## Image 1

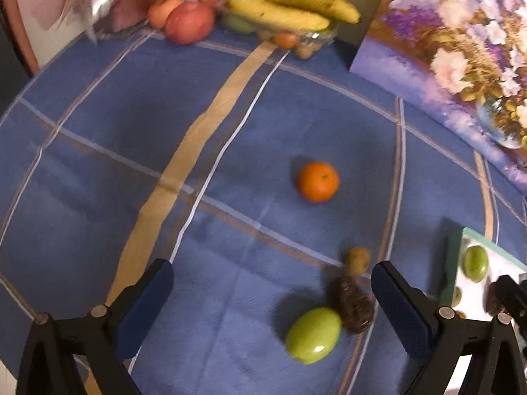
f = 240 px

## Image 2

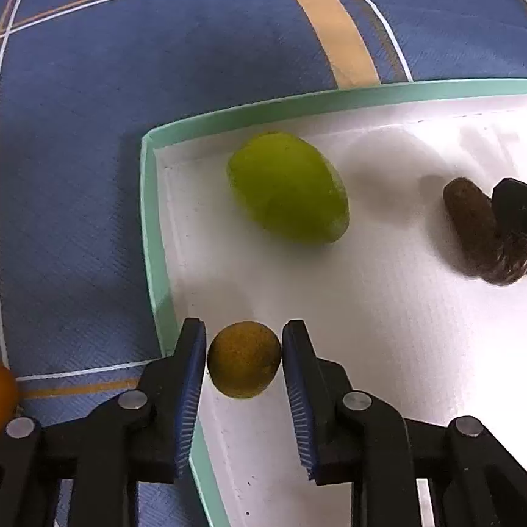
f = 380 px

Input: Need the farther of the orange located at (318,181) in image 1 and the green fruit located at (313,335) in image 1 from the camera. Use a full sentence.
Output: Of the two, the orange located at (318,181) in image 1 and the green fruit located at (313,335) in image 1, the farther is the orange.
